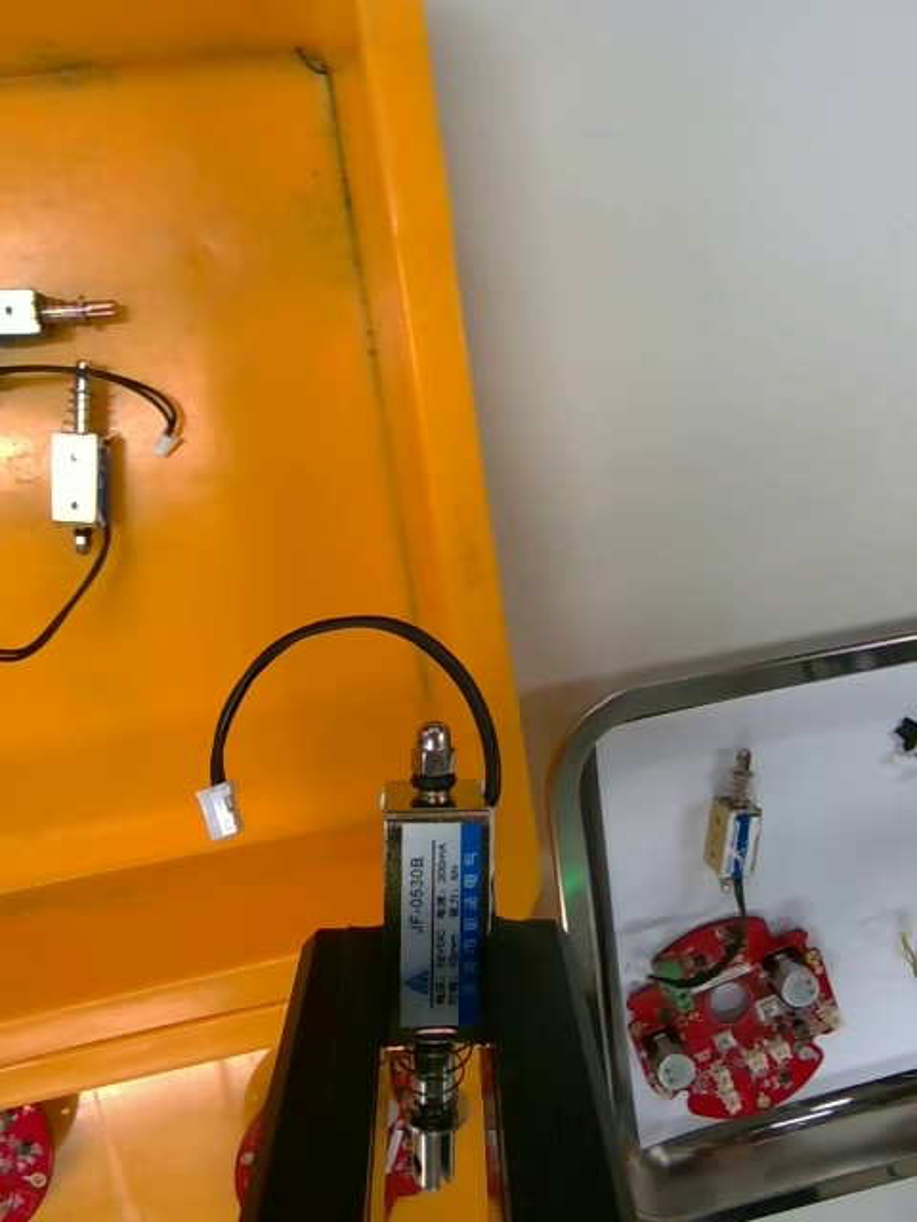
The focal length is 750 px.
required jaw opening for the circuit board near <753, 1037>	9.1 cm
